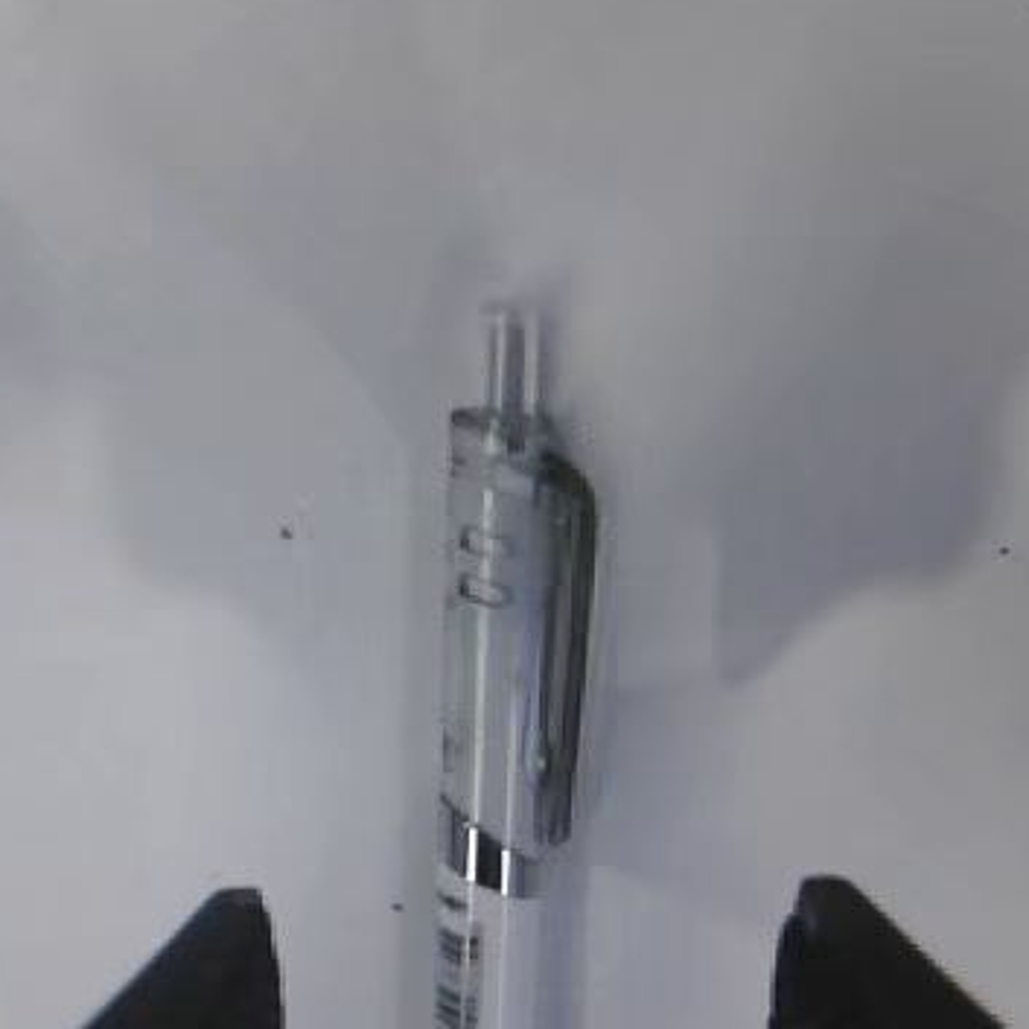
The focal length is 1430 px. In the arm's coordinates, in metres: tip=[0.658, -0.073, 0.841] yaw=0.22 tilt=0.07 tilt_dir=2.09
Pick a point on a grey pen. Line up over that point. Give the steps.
Grey pen: pixel (520, 505)
Spot straight below the gripper: (516, 754)
Offset right in the picture ≈ 0.000 m
Offset up in the picture ≈ 0.027 m
Picture right, in the arm's axes = (cos(yaw), sin(yaw)) = (cos(0.22), sin(0.22)) = (0.976, 0.218)
Picture up, in the arm's axes = (-sin(yaw), cos(yaw)) = (-0.218, 0.976)
Move = offset right × picture right + offset up × picture up = 0.000 × (0.976, 0.218) + 0.027 × (-0.218, 0.976) = (-0.006, 0.026) m
Goal = tip + move = (0.658, -0.073) + (-0.006, 0.026) = (0.652, -0.047) m
Distance to move = √((-0.006)² + 0.026²) = 0.027 m
Lined up before the move (within 0.02 m)? 0.027 ≥ 0.02, so no
